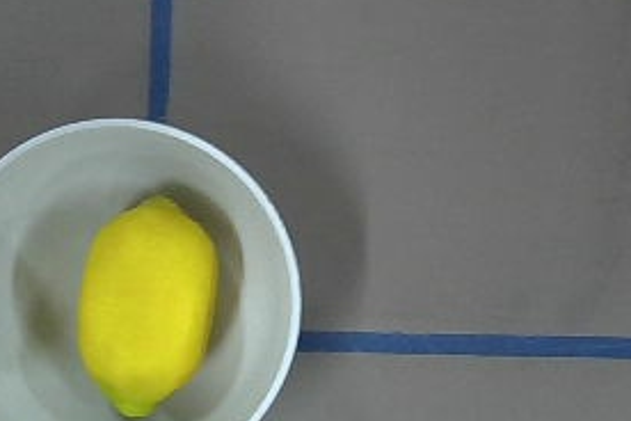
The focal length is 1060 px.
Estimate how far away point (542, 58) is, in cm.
49.0
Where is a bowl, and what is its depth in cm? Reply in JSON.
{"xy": [21, 232], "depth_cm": 46.9}
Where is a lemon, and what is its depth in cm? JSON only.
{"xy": [147, 294], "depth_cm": 44.1}
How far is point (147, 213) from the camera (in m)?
0.451
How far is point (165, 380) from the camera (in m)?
0.451
